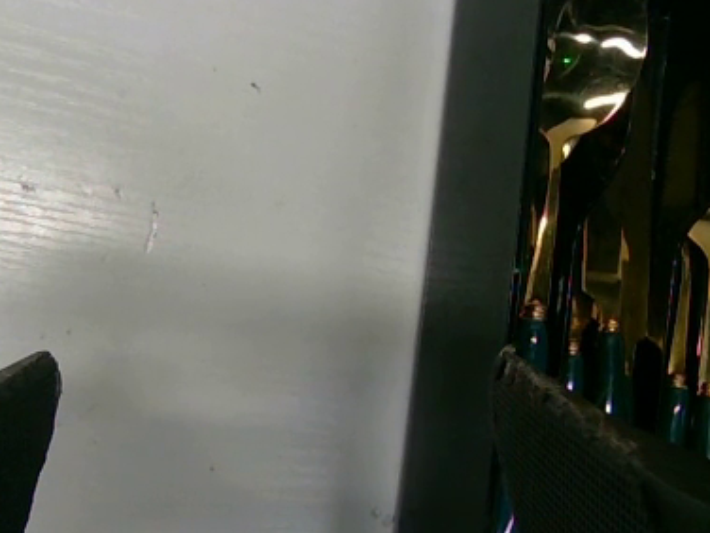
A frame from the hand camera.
1. What is the depth value of the spot at (337,178)?
Approximately 9.2 inches.
2. Find the distance between the spot at (425,33) and the camera.
Its depth is about 9.7 inches.
3. How far back from the lens is the spot at (433,256)?
9.5 inches, roughly.
4. The spot at (104,154) vs the spot at (444,140): is the first one farther from the camera? True or false?
False
5. The spot at (361,176) — depth?
Somewhere near 9.4 inches.
6. How far does the spot at (444,140) sit from the spot at (176,76)?
3.5 inches or so.
7. Estimate the camera's range to the spot at (176,76).
That's 8.5 inches.
8. The spot at (425,33) from the spot at (337,178), distance?
The distance is about 2.3 inches.
